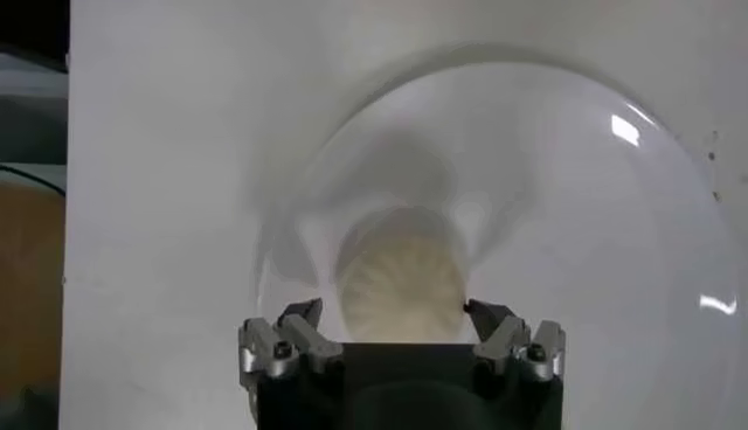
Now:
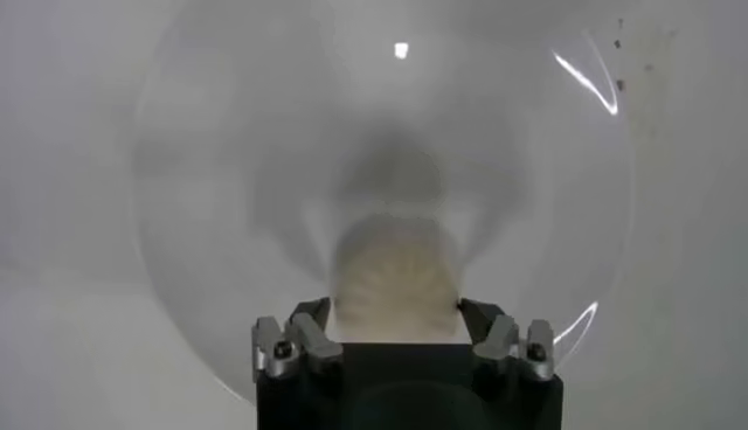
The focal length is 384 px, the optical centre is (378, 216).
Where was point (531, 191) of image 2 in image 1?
[627, 306]
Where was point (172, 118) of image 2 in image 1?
[294, 258]
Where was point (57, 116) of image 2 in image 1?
[185, 250]
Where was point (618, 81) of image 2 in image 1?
[714, 192]
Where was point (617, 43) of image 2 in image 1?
[711, 156]
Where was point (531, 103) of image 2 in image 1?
[628, 222]
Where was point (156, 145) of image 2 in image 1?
[280, 284]
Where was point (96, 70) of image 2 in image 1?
[219, 206]
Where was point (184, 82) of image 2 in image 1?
[305, 224]
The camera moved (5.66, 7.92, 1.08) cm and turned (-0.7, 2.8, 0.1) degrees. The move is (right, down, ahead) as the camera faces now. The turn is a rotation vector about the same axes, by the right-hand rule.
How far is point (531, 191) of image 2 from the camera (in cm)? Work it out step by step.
Match in image 1: (627, 306)
Lens distortion: small
With the camera's turn undone = (627, 306) rotated by (0.7, -2.8, -0.1) degrees = (601, 298)
Shift in y = 298 - 191 = 107 px
Pixels from centre = 298 - 216 = 82 px
Depth = (focal length * move down - pixels from centre * move ahead) / shift = (384 * 7.92 - 82 * 1.08) / 107 = (3041.28 - 88.56) / 107 = 2952.72 / 107 = 27.6 cm
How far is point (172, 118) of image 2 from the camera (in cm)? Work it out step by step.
Match in image 1: (294, 258)
Lens distortion: small
With the camera's turn undone = (294, 258) rotated by (0.7, -2.8, -0.1) degrees = (274, 254)
Shift in y = 254 - 118 = 136 px
Pixels from centre = 254 - 216 = 38 px
Depth = (focal length * move down - pixels from centre * move ahead) / shift = (384 * 7.92 - 38 * 1.08) / 136 = (3041.28 - 41.04) / 136 = 3000.24 / 136 = 22.1 cm
